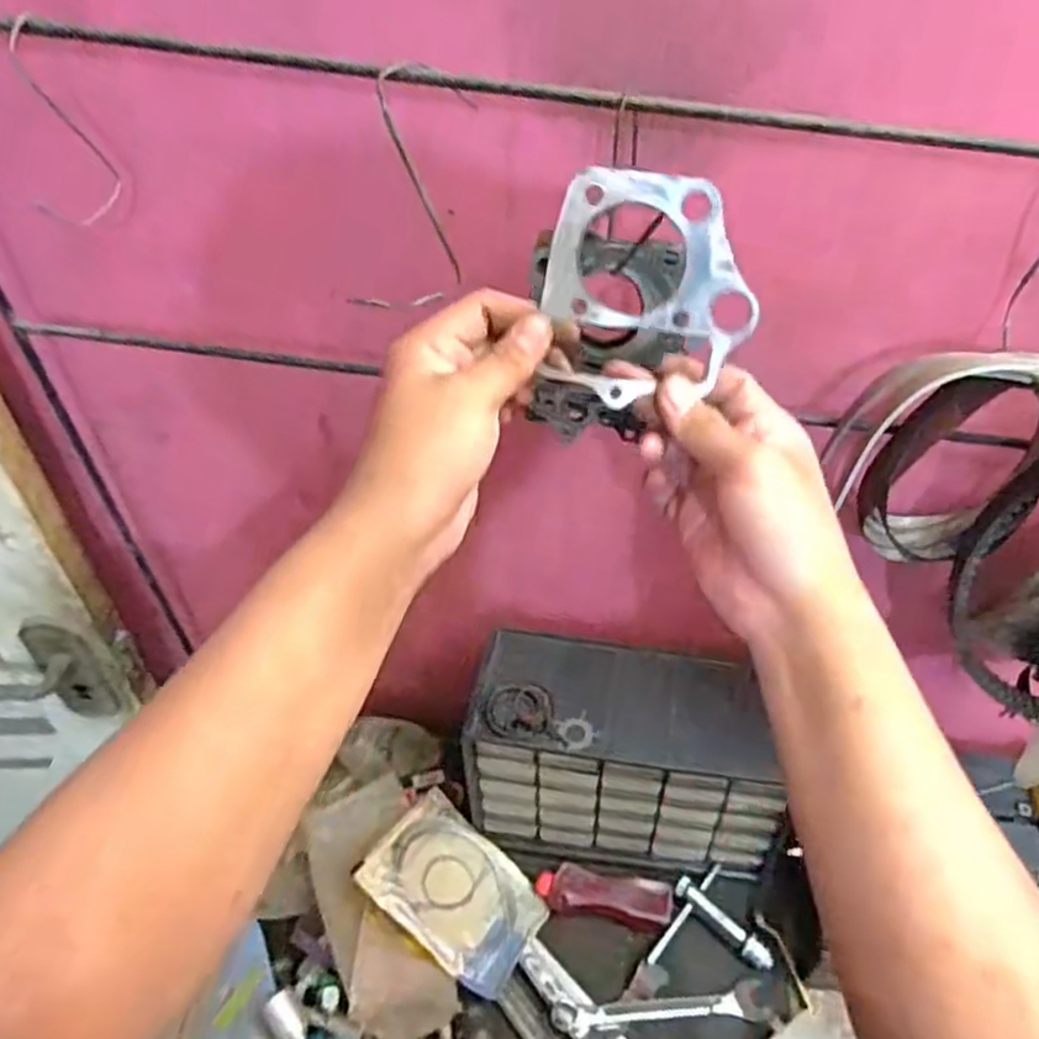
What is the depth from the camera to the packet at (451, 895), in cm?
74.5
